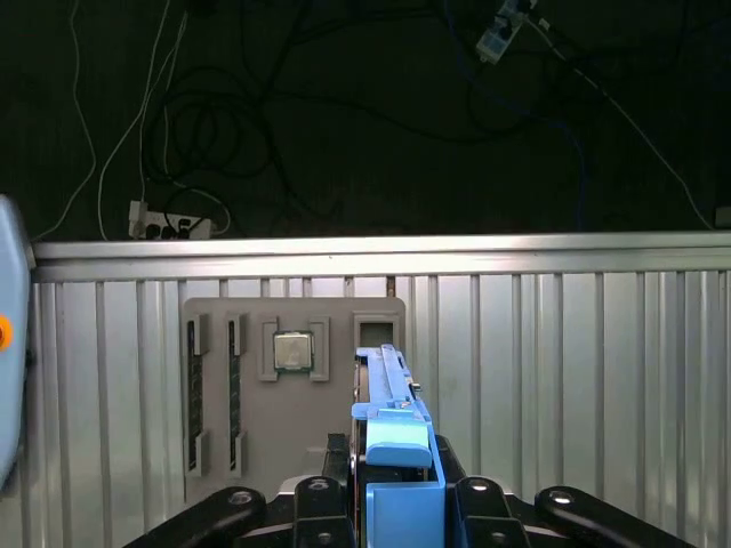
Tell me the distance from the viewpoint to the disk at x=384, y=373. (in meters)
0.189 m from the camera.
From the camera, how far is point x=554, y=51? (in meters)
Roughly 1.241 m.
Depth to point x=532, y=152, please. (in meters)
Roughly 1.258 m from the viewpoint.
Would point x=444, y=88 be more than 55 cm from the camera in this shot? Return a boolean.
True
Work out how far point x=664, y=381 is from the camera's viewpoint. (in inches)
17.0 in, roughly.
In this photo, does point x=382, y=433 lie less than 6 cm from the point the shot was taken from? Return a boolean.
False
